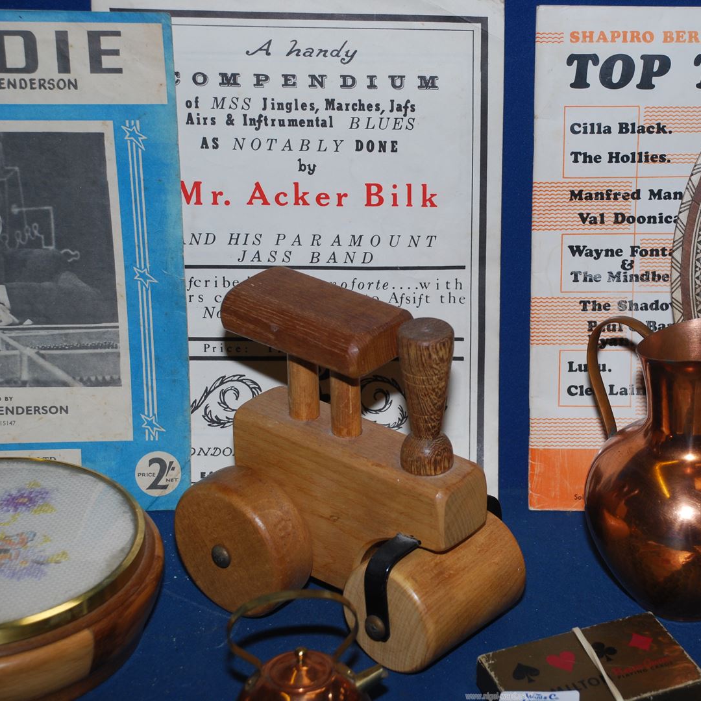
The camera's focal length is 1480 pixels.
<question>Compare the depth of the wooden turned knob located at (x=426, y=393) and pixel (x=448, y=202); which is closer to the camera?</question>
<answer>The wooden turned knob located at (x=426, y=393)</answer>
<question>camera to the brass handle located at (x=286, y=598) distance pls</question>
<answer>25.0 inches</answer>
<question>depth from camera for the copper jug handle located at (x=596, y=367)</question>
<answer>29.7 inches</answer>
<question>The wooden turned knob located at (x=426, y=393) and the copper jug located at (x=688, y=471): distance?</question>
<answer>5.2 inches</answer>
<question>the depth at the copper jug located at (x=688, y=471)?</question>
<answer>27.9 inches</answer>
<question>How far is the brass handle located at (x=286, y=598) located from the copper jug handle located at (x=596, y=367)?</question>
<answer>8.2 inches</answer>
